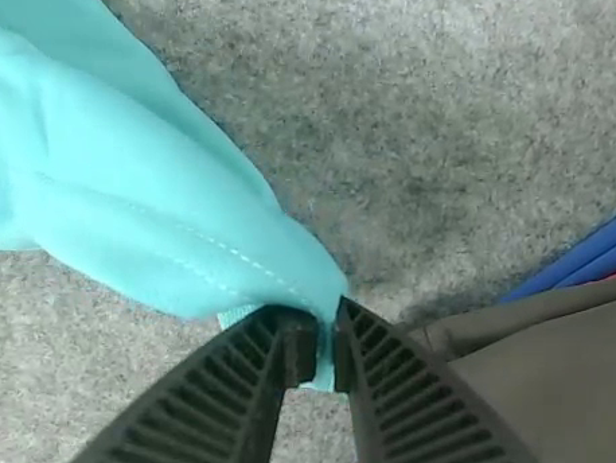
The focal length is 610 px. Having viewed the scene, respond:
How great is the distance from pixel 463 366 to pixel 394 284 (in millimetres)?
53

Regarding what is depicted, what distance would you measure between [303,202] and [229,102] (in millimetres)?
48

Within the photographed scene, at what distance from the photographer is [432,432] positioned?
9.1 cm

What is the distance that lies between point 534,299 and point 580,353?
0.090ft

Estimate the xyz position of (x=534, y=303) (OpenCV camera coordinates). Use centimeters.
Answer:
(8.4, 2.7, 22.2)

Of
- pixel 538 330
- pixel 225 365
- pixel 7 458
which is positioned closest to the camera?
pixel 225 365

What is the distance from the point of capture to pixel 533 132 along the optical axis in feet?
0.796

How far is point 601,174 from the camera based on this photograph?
24.7cm

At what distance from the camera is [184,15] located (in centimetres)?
23.0

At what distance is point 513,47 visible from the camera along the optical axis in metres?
0.236

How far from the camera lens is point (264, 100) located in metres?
0.237

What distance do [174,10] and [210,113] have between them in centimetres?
4.0

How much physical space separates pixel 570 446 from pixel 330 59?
16.1 centimetres

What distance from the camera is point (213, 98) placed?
236mm

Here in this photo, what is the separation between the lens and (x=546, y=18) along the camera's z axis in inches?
9.23

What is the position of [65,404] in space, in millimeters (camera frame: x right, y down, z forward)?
(-97, 69, 256)

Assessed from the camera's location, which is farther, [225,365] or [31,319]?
[31,319]

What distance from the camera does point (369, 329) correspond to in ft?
0.413

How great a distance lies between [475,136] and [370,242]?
61 mm

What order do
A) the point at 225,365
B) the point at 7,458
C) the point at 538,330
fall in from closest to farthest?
the point at 225,365 < the point at 538,330 < the point at 7,458

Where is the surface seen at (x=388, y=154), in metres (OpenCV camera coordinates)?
(0.032, -0.031, 0.242)

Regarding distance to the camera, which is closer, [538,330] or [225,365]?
[225,365]
